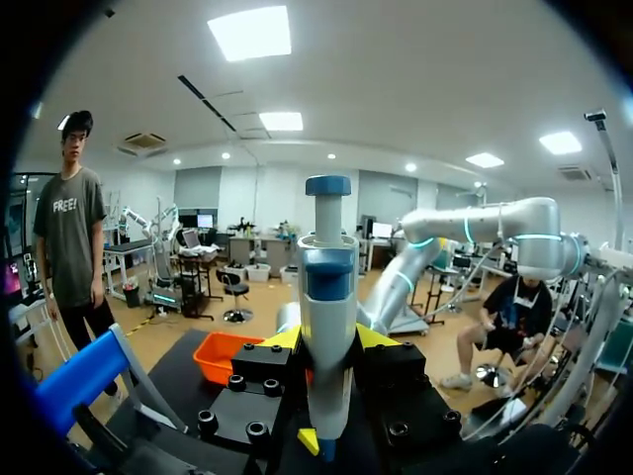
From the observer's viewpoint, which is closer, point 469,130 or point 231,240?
point 469,130

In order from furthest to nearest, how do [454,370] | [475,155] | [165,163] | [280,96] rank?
[165,163] > [475,155] > [280,96] > [454,370]

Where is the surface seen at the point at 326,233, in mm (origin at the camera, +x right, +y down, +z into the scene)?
(0, -6, 82)

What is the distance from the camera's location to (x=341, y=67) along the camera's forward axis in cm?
140.6

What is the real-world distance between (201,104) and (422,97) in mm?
2644

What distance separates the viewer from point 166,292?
1987 mm

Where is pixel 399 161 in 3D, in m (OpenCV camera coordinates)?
(1.542, -1.833, 4.051)

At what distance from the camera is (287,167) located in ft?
16.209

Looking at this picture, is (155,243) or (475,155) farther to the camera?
(475,155)

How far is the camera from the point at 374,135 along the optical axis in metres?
3.055

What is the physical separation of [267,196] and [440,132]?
408.9 cm

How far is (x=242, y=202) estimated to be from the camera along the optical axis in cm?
507.2

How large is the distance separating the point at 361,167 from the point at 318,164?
1068 millimetres

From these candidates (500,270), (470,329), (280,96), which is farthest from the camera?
(500,270)

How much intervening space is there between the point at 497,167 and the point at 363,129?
3.169 metres

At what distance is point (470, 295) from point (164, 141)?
6.502 m

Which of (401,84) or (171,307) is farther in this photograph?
(171,307)

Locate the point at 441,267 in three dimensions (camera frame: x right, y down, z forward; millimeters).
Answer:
(1422, 251, 2330)

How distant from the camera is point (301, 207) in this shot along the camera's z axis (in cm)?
509.4

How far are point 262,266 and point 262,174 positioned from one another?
266.4cm

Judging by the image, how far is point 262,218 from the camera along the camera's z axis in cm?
503.7

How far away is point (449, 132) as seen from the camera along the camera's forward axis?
7.724 feet

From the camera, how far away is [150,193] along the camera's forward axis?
3913mm
